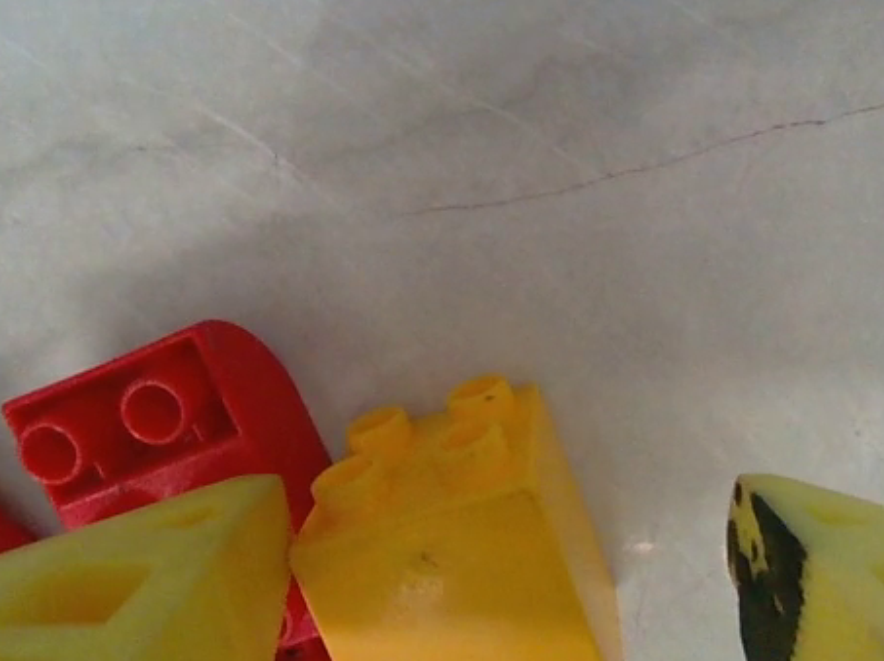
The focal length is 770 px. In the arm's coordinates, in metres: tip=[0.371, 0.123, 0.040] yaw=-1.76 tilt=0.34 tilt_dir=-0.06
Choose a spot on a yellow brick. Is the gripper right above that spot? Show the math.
Yellow brick: pixel (457, 556)
Where the gripper would land: (508, 515)
Offset right in the image ≈ -0.006 m
Offset up in the image ≈ -0.002 m
Image right, in the arm's axes = (cos(yaw), sin(yaw)) = (cos(-1.76), sin(-1.76)) = (-0.188, -0.982)
Image up, in the arm's axes = (-sin(yaw), cos(yaw)) = (0.982, -0.188)
Move = offset right * image right + offset up * image up = -0.006 * (-0.188, -0.982) + (-0.002) * (0.982, -0.188) = (-0.001, 0.006) m
New position = tip + move = (0.371, 0.123) + (-0.001, 0.006) = (0.370, 0.129) m
Length of the move = sqrt((-0.001)^2 + 0.006^2) = 0.006 m
Lined up (within 0.02 m)? 0.006 < 0.02, so yes
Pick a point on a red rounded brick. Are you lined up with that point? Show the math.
Red rounded brick: pixel (155, 429)
Where the gripper would land: (508, 515)
Offset right in the image ≈ -0.047 m
Offset up in the image ≈ 0.008 m
Image right, in the arm's axes = (cos(yaw), sin(yaw)) = (cos(-1.76), sin(-1.76)) = (-0.188, -0.982)
Image up, in the arm's axes = (-sin(yaw), cos(yaw)) = (0.982, -0.188)
Move = offset right * image right + offset up * image up = -0.047 * (-0.188, -0.982) + 0.008 * (0.982, -0.188) = (0.017, 0.045) m
New position = tip + move = (0.371, 0.123) + (0.017, 0.045) = (0.388, 0.168) m
Length of the move = sqrt(0.017^2 + 0.045^2) = 0.048 m
Lined up (within 0.02 m)? 0.048 >= 0.02, so no
